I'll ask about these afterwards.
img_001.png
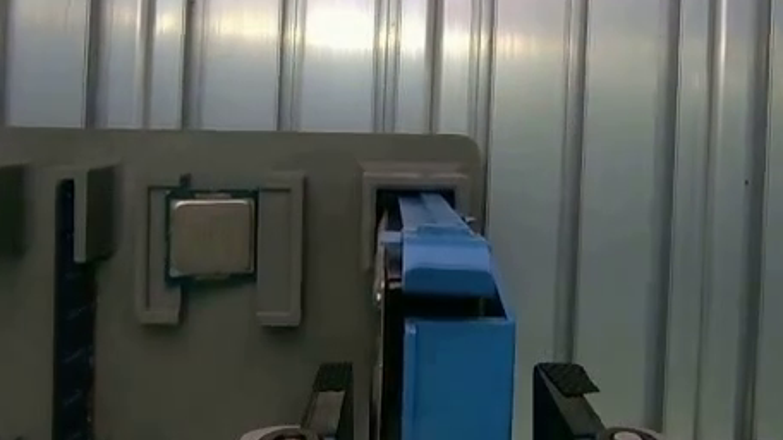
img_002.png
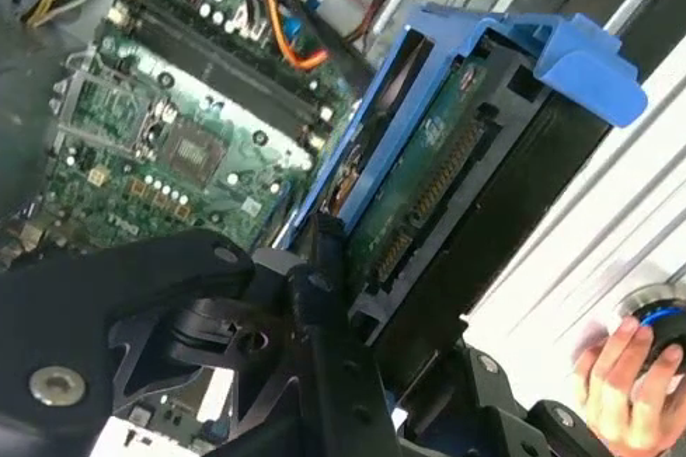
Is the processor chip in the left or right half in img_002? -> left
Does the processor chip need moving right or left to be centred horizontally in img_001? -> right
